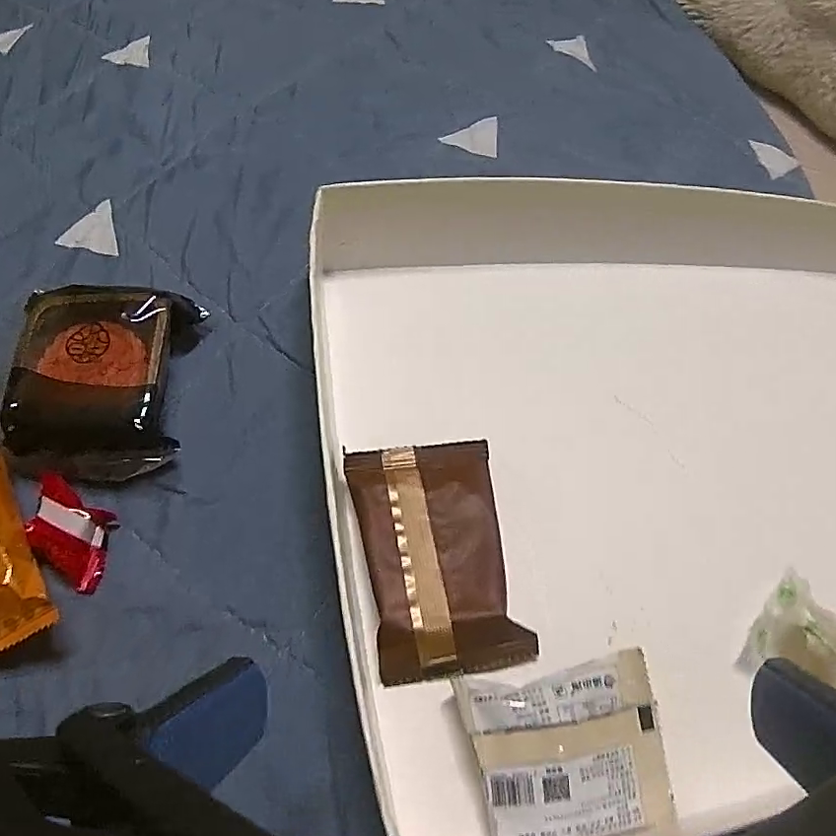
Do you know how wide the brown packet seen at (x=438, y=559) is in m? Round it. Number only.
0.05
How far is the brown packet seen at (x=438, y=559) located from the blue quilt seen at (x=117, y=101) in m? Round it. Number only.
0.33
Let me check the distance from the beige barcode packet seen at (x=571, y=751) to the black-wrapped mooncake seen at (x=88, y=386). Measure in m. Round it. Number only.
0.22
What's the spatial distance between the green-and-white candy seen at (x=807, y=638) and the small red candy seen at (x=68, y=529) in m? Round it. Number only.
0.28
